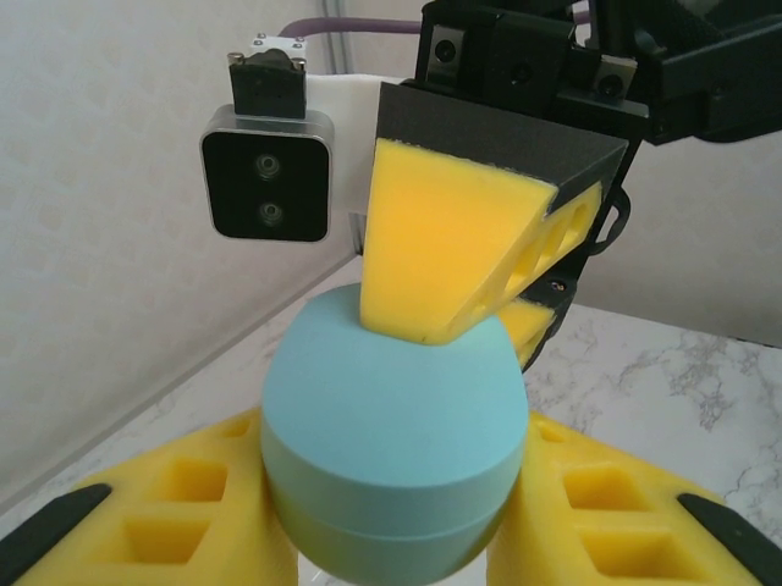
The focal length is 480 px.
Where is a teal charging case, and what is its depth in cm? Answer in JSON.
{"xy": [392, 438], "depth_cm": 5.8}
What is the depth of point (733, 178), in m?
0.59
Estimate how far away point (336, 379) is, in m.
0.07
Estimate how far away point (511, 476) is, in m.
0.06
